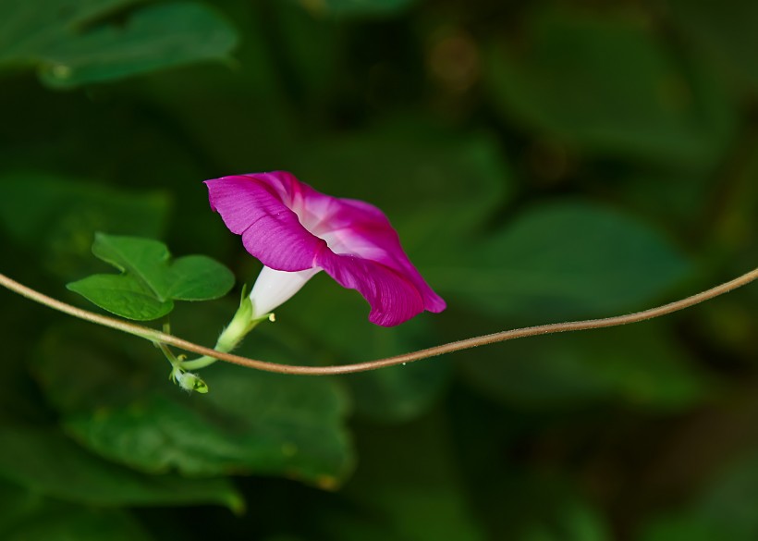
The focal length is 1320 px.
* **farther from viewpoint the green leaf at pixel [195, 424] vs the heart-shaped leaf at pixel [150, 277]:** The green leaf.
* **depth reading for the white flower tube:** 266 millimeters.
* **the magenta flower at pixel [320, 245] distance from the heart-shaped leaf at pixel [150, 277]:** 39 millimeters.
* **z offset the point at [80, 147] from the point at [21, 44]:** 59 millimeters.
